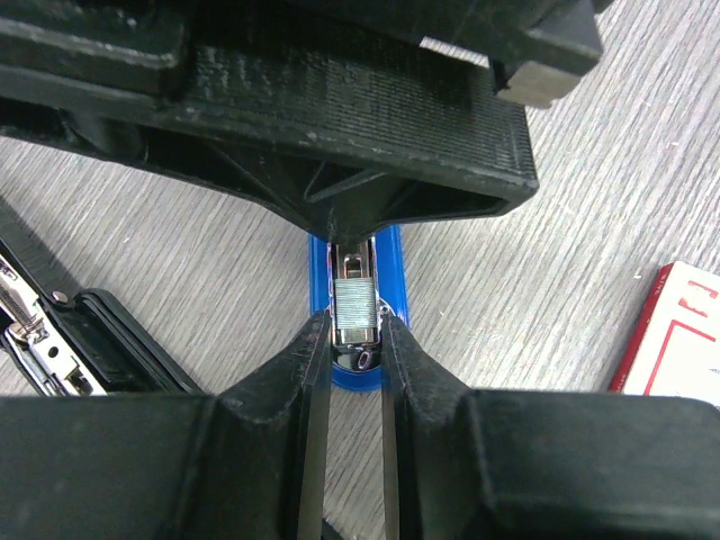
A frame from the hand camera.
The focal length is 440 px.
Q: what is distance of the spot at pixel (469,106) to the camera
(in cm) A rough figure will do.
A: Depth: 7 cm.
Q: What's the range from the camera to the spot at pixel (372,100) in cm? A rough figure will do.
A: The camera is 6 cm from the spot at pixel (372,100).
Q: Where in the image can you see a rail?
A: (357,335)
